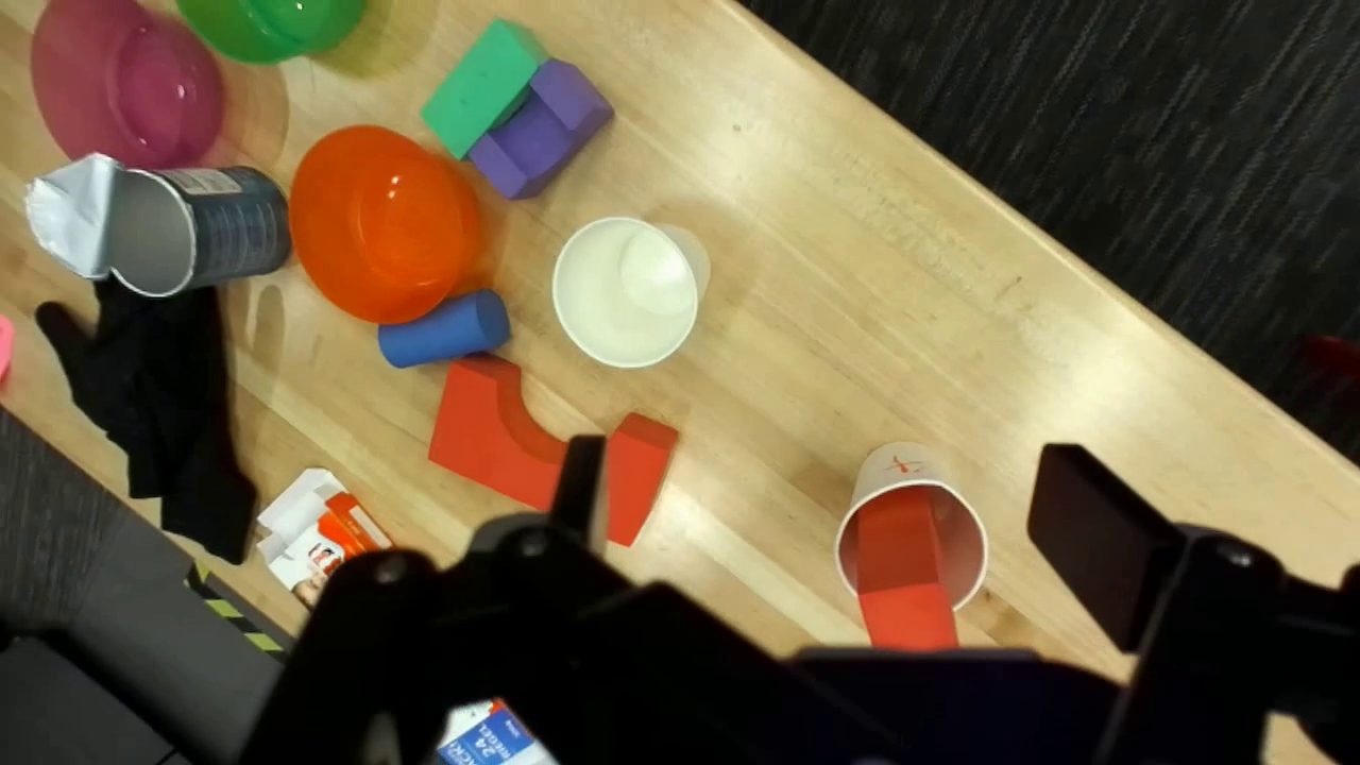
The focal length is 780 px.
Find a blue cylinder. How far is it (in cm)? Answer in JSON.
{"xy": [464, 327], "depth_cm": 48.6}
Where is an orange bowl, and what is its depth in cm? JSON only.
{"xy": [385, 226], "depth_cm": 52.0}
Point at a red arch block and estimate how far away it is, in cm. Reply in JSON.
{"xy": [489, 444], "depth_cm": 50.8}
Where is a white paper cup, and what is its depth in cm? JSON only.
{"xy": [899, 465], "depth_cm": 43.0}
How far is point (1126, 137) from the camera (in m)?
1.296
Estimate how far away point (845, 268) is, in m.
0.460
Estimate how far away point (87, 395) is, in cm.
57.5
